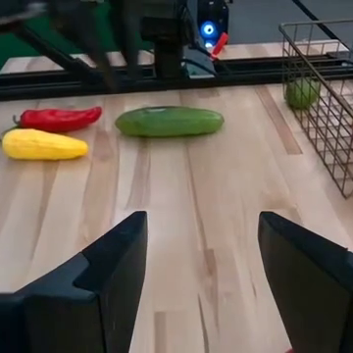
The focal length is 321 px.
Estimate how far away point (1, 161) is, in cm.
46.3
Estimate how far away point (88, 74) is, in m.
0.573
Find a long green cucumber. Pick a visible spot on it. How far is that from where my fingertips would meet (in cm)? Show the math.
Where the fingertips would meet: pixel (212, 228), depth ≈ 10.9 cm
Long green cucumber: pixel (169, 120), depth ≈ 47.2 cm
Forward = object depth − fingertip depth = 47.2 − 10.9 = 36.3 cm
Right of the fingertips ≈ -2.8 cm
Down from the fingertips ≈ -9.8 cm
Total distance = √(forward² + right² + down²) = √(36.3² + (-2.8)² + (-9.8)²) = 37.7 cm
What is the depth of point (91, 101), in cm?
57.5
